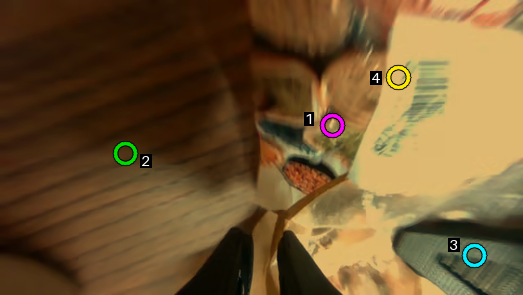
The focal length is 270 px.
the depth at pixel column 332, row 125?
8.5 centimetres.

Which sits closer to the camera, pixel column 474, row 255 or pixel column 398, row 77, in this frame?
Pixel column 398, row 77, it seems.

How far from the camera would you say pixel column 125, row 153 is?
It's about 8.7 centimetres away.

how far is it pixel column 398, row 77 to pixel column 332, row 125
Best guess: 2.3 centimetres.

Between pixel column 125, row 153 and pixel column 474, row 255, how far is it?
My estimate is 13.8 centimetres.

